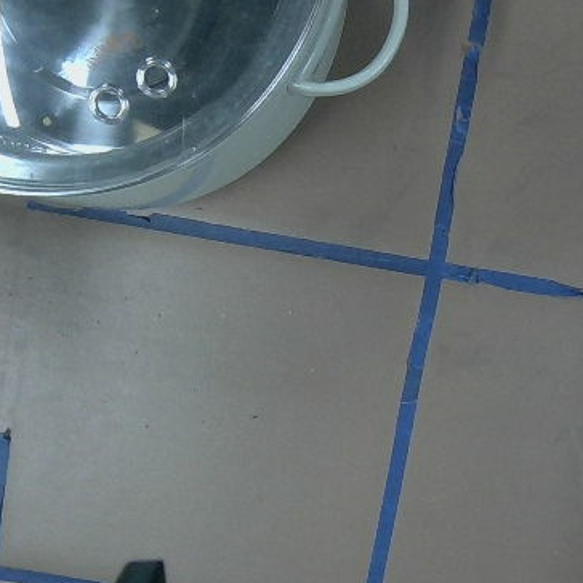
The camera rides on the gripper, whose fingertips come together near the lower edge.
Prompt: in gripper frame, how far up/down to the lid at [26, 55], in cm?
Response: Up by 15.5 cm

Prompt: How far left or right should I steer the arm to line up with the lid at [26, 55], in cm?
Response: Left by 16.3 cm

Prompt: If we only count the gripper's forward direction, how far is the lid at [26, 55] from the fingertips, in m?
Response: Roughly 0.222 m

